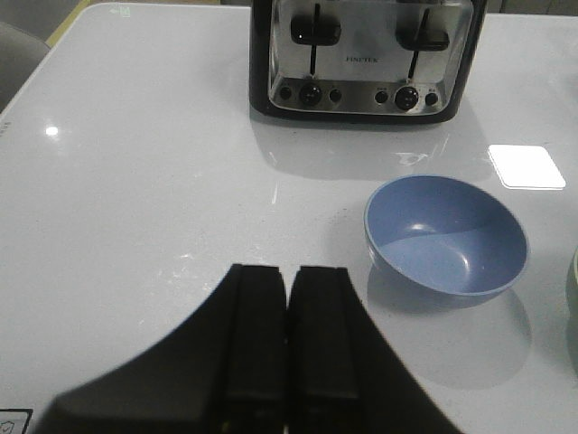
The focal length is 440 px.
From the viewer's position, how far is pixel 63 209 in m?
0.449

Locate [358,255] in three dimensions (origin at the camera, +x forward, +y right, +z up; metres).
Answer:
(0.423, 0.065, -0.056)

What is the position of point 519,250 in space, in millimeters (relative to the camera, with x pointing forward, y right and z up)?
(369, 190, -44)

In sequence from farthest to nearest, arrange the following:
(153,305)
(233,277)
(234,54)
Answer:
1. (234,54)
2. (153,305)
3. (233,277)

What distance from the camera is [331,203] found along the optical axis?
0.470 metres

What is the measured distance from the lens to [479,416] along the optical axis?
32.2 centimetres

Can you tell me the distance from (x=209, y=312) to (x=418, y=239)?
37.1cm

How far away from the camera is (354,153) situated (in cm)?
53.2

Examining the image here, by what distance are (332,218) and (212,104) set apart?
24.9cm

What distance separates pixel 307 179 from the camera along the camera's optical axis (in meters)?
0.495

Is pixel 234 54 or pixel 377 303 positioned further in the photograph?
pixel 234 54

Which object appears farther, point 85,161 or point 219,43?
point 219,43

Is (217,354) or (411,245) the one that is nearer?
(217,354)

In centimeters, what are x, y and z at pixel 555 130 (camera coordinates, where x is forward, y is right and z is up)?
(57.9, 34.5, 8.6)

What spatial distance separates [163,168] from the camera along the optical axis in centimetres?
49.9

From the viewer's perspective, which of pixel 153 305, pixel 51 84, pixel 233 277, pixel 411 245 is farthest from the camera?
pixel 51 84

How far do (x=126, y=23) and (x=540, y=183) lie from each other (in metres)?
0.673

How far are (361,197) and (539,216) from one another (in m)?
0.185

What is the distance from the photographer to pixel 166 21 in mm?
767

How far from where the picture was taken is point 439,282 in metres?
0.401

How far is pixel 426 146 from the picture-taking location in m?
0.547

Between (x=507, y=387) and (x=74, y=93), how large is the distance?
1.950 feet

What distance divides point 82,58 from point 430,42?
19.66 inches
